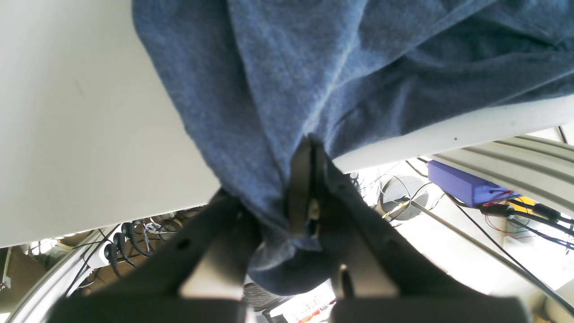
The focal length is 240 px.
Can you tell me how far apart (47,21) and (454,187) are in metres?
0.538

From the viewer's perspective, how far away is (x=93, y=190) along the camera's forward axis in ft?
0.642

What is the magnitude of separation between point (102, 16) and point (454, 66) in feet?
0.793

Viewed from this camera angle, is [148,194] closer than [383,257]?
No

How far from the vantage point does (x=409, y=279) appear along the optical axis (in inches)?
2.08

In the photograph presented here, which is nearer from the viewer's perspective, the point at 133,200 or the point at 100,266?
the point at 133,200

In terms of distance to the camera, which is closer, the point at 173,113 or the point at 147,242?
the point at 173,113

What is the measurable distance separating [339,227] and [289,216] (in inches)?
0.82

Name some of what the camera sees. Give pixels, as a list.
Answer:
- T-shirt (268,89)

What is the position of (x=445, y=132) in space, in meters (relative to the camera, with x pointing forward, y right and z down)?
(0.214, 0.135, -0.028)

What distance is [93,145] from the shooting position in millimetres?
186

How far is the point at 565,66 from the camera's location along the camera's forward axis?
16.4 centimetres

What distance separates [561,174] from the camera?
26.4 centimetres

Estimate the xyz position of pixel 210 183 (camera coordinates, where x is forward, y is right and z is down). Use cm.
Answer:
(20.1, -6.7, 1.6)

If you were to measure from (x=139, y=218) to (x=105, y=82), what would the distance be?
0.359 feet

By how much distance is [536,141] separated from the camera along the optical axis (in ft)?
0.995

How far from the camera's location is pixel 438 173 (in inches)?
18.28

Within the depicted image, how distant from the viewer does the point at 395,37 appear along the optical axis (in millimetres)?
150
